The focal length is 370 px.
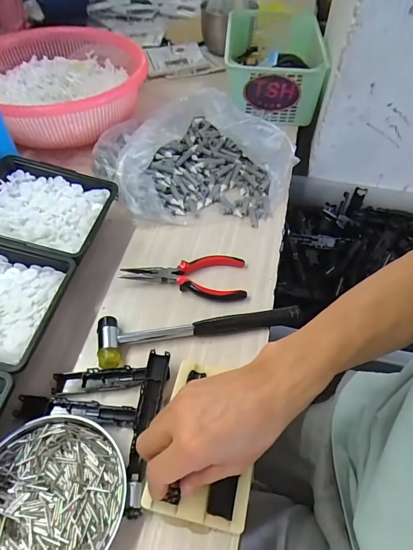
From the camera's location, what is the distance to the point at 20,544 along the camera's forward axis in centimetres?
30.1

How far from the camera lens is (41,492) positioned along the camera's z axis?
32.5 centimetres

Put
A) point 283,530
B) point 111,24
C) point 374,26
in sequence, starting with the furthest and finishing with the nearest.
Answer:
point 111,24 → point 374,26 → point 283,530

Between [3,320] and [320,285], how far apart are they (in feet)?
1.66

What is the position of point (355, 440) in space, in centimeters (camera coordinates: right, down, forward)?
(16.7, 18.6, 41.3)

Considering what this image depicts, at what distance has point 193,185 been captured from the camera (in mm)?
577

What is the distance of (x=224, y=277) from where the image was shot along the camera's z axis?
1.595ft

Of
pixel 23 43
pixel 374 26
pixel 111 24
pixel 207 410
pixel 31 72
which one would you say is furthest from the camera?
pixel 111 24

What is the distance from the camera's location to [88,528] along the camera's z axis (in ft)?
1.02

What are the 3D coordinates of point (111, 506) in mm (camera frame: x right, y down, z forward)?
(-83, 203, 322)

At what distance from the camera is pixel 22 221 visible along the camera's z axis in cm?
47.9

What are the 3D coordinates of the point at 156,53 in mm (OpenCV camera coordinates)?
(-119, -527, 876)

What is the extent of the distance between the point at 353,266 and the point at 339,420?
326 mm

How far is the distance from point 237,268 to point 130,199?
18.7 cm

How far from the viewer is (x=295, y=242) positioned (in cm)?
66.6

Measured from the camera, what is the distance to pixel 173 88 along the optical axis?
0.85m

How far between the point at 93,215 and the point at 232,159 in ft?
0.84

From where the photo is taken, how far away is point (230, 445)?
0.27 m

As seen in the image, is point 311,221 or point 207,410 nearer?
point 207,410

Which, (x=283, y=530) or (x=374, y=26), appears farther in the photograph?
(x=374, y=26)

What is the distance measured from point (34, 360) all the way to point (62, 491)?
0.15 m

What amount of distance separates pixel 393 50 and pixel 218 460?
60.2 cm

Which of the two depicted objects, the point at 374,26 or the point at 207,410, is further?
the point at 374,26
